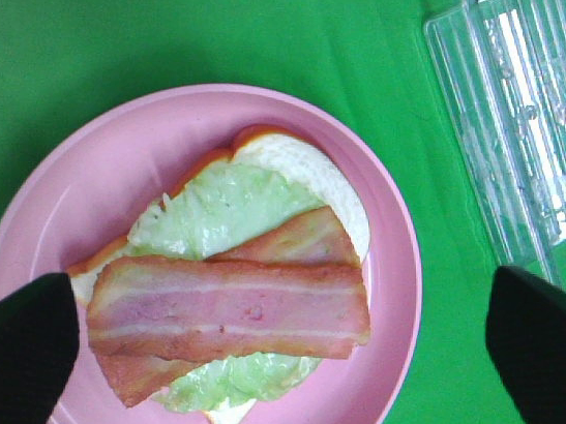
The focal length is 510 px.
If a perception system reported the bacon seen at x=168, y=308's side relative to the gripper in the camera view with left and right swapped by a bug, which side would it report, left or right?
=> right
To separate the bacon from the gripper, is it good advice to move the bacon toward the camera image's right?
=> no
